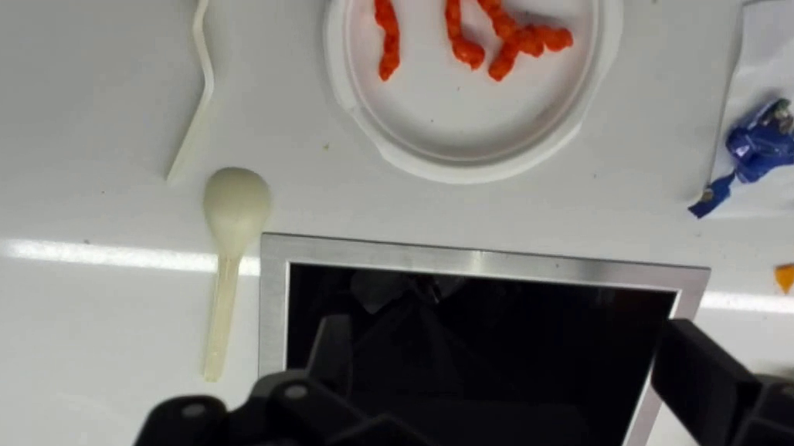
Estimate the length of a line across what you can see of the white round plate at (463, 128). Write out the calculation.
Actual size ≈ 14.4 cm
Opposite edges: (334, 91), (595, 91)
Size in pixels = 595 - 334 = 261 px
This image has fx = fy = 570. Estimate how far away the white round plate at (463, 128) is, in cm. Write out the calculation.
Distance = focal length · actual size / size in pixels = 570 · 14.4 / 261 = 31.4 cm
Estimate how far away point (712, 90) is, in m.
0.318
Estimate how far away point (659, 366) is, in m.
0.157
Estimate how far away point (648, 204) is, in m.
0.345
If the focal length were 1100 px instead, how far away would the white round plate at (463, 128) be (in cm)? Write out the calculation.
Distance = focal length · actual size / size in pixels = 1100 · 14.4 / 261 = 60.7 cm
